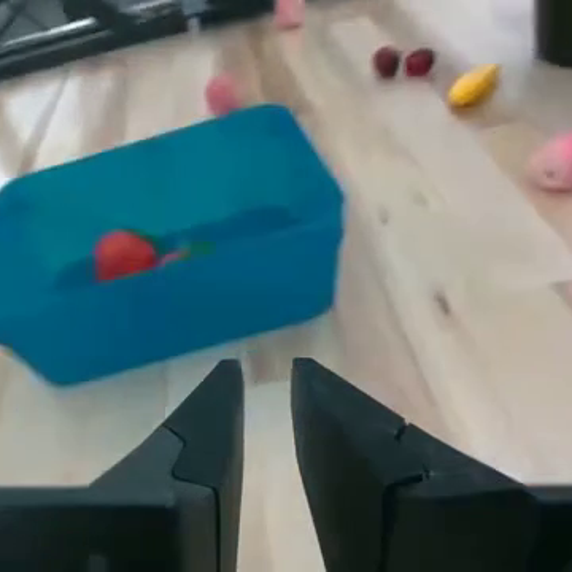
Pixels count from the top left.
### Does a band rising from the image's bottom edge touch the red strawberry at pixel x=126, y=253 before it touches the red cherry at pixel x=386, y=54?
Yes

### Would pushing the red strawberry at pixel x=126, y=253 toward the gripper mean moving it leftward in the camera's view?
No

### If the red cherry at pixel x=386, y=54 were moved to exactly where the red strawberry at pixel x=126, y=253 is, would it look smaller in the photo?
No

### With y measured downward from the top of the image, whose center has the lower y number, the red strawberry at pixel x=126, y=253 or the red cherry at pixel x=386, y=54?
The red cherry

### If I nudge the red strawberry at pixel x=126, y=253 closer to the red cherry at pixel x=386, y=54, which way does it travel in the photo, right or left?
Right

